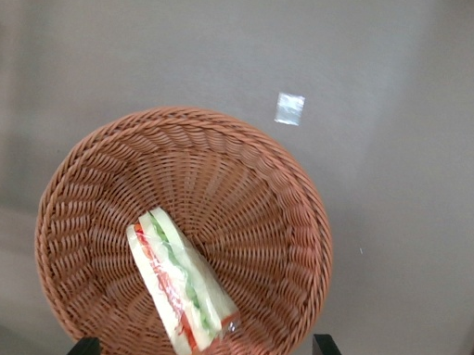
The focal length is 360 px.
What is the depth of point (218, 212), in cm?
38.7
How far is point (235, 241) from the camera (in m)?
0.393
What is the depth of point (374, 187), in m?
0.392
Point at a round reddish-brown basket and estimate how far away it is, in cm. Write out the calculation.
Pixel: (248, 206)
Opposite edges: (35, 249), (330, 249)
Apparent size = 330 − 35 = 295 px
Actual size ≈ 29.2 cm
Distance from the camera = focal length × actual size ÷ apparent size = 360 × 29.2 ÷ 295 = 35.6 cm
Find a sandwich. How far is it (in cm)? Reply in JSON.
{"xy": [198, 312], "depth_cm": 30.5}
